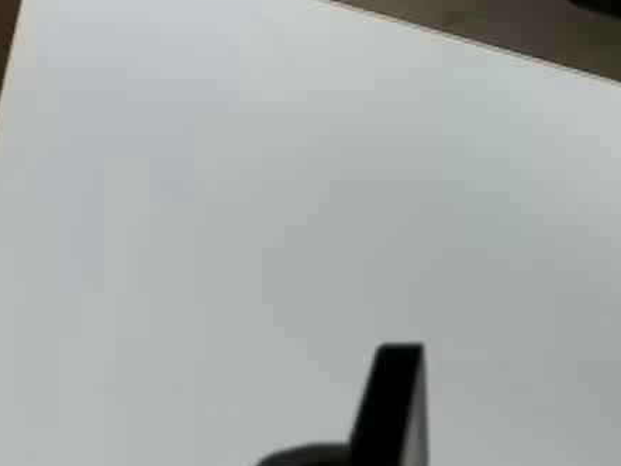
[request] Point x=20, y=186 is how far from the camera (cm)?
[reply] 72.3
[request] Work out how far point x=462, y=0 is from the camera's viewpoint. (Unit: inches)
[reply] 57.5
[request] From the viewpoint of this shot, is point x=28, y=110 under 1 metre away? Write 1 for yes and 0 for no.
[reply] 1
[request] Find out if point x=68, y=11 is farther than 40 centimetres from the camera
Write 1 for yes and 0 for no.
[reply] 1
